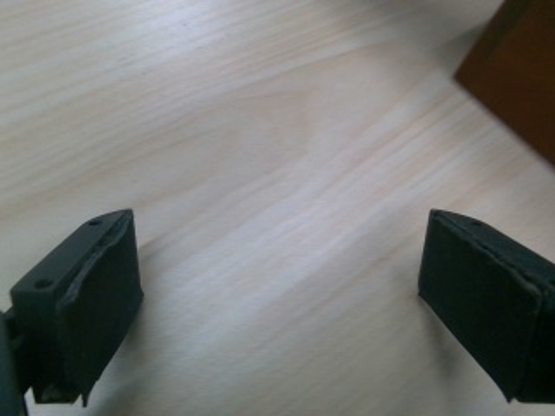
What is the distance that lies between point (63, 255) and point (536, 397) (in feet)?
0.280

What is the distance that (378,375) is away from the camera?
0.097 meters

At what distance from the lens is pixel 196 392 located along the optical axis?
8.9 cm

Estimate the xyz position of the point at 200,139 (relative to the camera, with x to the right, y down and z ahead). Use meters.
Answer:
(-0.026, -0.023, 0.123)

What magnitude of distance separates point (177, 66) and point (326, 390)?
11.8 cm

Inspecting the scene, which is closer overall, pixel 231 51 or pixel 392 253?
pixel 392 253

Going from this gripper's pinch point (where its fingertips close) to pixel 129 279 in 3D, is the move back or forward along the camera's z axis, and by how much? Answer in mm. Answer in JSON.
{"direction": "back", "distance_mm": 33}

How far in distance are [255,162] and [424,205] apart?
0.054m

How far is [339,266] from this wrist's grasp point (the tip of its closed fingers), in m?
0.021

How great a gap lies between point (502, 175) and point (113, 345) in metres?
0.125

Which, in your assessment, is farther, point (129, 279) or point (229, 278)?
point (229, 278)

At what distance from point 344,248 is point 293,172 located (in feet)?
0.095

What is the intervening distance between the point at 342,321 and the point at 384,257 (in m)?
0.023

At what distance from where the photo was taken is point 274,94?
0.135 metres

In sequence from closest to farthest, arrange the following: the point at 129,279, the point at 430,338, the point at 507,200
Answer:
the point at 129,279, the point at 430,338, the point at 507,200

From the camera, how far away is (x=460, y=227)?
0.082m

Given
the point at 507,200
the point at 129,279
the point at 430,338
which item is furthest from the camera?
the point at 507,200

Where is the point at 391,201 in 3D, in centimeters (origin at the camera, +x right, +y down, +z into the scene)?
(3.5, -0.2, 12.0)

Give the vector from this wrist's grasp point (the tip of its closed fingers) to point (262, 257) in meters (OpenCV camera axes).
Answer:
(-0.004, 0.008, -0.006)

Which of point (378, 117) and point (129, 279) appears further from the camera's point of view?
point (378, 117)

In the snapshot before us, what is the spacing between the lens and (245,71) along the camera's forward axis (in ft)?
0.455

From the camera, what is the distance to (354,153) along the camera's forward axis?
0.127m

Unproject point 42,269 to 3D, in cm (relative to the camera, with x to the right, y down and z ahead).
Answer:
(-4.0, 1.1, 6.0)

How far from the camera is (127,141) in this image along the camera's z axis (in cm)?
12.0

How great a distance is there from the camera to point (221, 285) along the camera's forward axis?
10.2cm

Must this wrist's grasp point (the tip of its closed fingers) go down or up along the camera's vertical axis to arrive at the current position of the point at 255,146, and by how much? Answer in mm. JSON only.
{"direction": "up", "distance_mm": 27}

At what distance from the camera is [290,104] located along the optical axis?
0.134m
